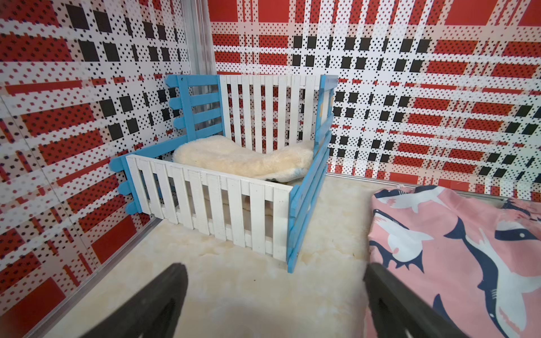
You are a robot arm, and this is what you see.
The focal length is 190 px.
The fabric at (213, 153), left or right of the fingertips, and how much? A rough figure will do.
Left: 5 in.
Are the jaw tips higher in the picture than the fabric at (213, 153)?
No.
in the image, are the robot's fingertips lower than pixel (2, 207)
Yes.
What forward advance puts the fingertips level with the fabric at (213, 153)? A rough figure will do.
~12 in.
